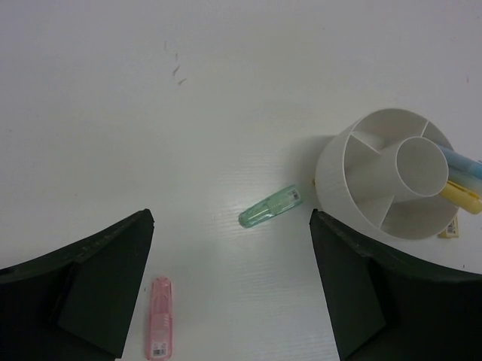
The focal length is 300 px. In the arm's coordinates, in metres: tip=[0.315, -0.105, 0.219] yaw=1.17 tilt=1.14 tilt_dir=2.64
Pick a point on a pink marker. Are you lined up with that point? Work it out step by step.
Pink marker: pixel (160, 342)
Going straight down, the gripper lands at: (201, 242)
Gap right in the image ≈ -0.042 m
Gap up in the image ≈ -0.106 m
Image right, in the arm's axes = (cos(yaw), sin(yaw)) = (cos(1.17), sin(1.17)) = (0.390, 0.921)
Image up, in the arm's axes = (-sin(yaw), cos(yaw)) = (-0.921, 0.390)
Move = gap right × image right + gap up × image up = -0.042 × (0.390, 0.921) + (-0.106) × (-0.921, 0.390) = (0.081, -0.080) m
Goal = tip + move = (0.315, -0.105) + (0.081, -0.080) = (0.396, -0.185) m
Distance to move = √(0.081² + (-0.080)²) = 0.114 m
Lined up (within 0.02 m)? 0.114 ≥ 0.02, so no
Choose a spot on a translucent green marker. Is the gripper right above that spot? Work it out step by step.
Translucent green marker: pixel (280, 202)
Going straight down, the gripper lands at: (201, 242)
Gap right in the image ≈ 0.096 m
Gap up in the image ≈ 0.048 m
Image right, in the arm's axes = (cos(yaw), sin(yaw)) = (cos(1.17), sin(1.17)) = (0.390, 0.921)
Image up, in the arm's axes = (-sin(yaw), cos(yaw)) = (-0.921, 0.390)
Move = gap right × image right + gap up × image up = 0.096 × (0.390, 0.921) + 0.048 × (-0.921, 0.390) = (-0.007, 0.107) m
Goal = tip + move = (0.315, -0.105) + (-0.007, 0.107) = (0.308, 0.002) m
Distance to move = √((-0.007)² + 0.107²) = 0.107 m
Lined up (within 0.02 m)? 0.107 ≥ 0.02, so no
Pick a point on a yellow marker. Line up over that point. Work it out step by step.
Yellow marker: pixel (464, 198)
Going straight down, the gripper lands at: (201, 242)
Gap right in the image ≈ 0.257 m
Gap up in the image ≈ 0.036 m
Image right, in the arm's axes = (cos(yaw), sin(yaw)) = (cos(1.17), sin(1.17)) = (0.390, 0.921)
Image up, in the arm's axes = (-sin(yaw), cos(yaw)) = (-0.921, 0.390)
Move = gap right × image right + gap up × image up = 0.257 × (0.390, 0.921) + 0.036 × (-0.921, 0.390) = (0.067, 0.251) m
Goal = tip + move = (0.315, -0.105) + (0.067, 0.251) = (0.382, 0.146) m
Distance to move = √(0.067² + 0.251²) = 0.260 m
Lined up already (within 0.02 m)? 0.260 ≥ 0.02, so no
